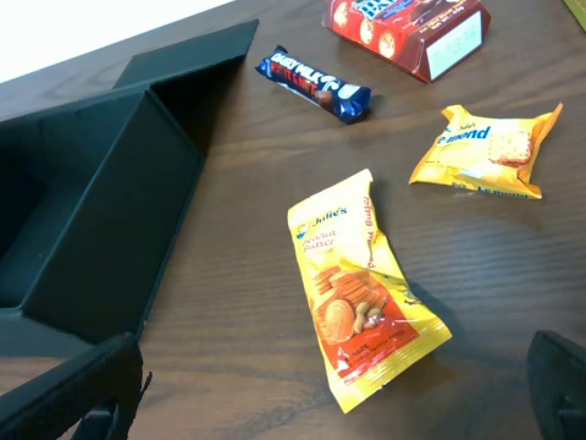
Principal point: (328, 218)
<question>With x right, y down, z forward as the camera axes, give the position of the yellow packet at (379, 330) relative to the gripper's fingertips in centimetres.</question>
<answer>(2.5, 2.0, 9.8)</answer>
<question>Output the position of the blue Cadbury Dairy Milk bar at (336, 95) relative to the camera: x, y, z in centimetres, axes x right, y down, z forward.</question>
<answer>(0.6, -9.6, 31.1)</answer>
